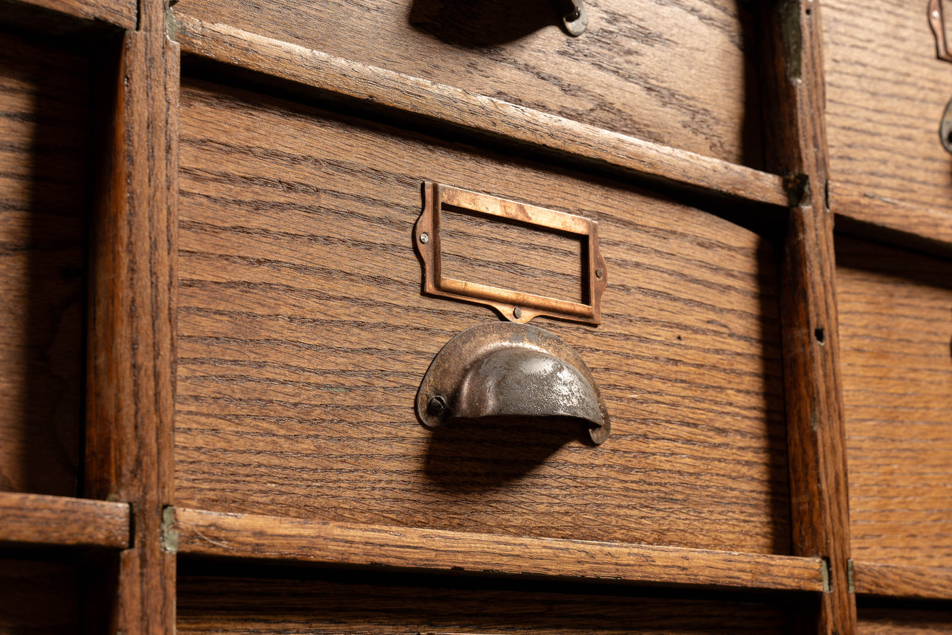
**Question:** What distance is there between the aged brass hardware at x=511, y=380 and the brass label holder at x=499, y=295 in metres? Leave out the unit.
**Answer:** 0.049

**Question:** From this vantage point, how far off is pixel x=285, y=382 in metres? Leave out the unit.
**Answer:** 0.597

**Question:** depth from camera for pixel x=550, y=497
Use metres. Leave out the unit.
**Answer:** 0.654

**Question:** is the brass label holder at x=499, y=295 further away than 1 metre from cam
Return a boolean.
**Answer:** false

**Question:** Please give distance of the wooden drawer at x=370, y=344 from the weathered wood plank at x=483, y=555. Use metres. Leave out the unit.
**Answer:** 0.096

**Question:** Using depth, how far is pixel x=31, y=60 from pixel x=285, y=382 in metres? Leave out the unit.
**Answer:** 0.154

